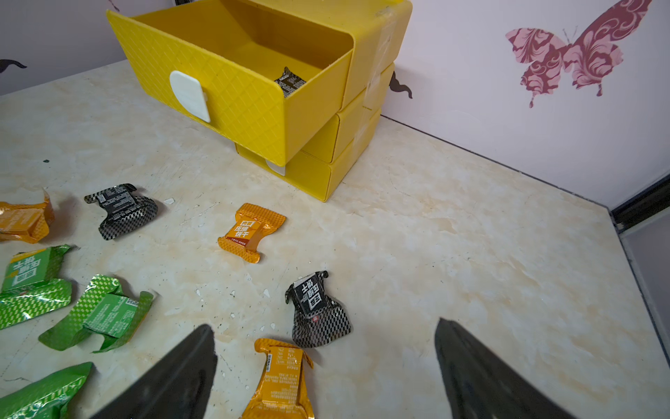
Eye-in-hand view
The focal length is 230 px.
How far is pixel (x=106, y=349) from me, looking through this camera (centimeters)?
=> The distance between the lens and pixel (x=106, y=349) is 21.7 cm.
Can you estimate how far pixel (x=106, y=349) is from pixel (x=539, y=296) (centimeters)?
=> Between pixel (x=539, y=296) and pixel (x=106, y=349), the distance is 51.7 cm.
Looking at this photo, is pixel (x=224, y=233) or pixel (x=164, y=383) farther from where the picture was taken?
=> Between pixel (x=164, y=383) and pixel (x=224, y=233), the one that lies farther from the camera is pixel (x=224, y=233).
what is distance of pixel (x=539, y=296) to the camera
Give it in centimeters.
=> From where the picture was taken, pixel (x=539, y=296) is about 33.1 cm away.
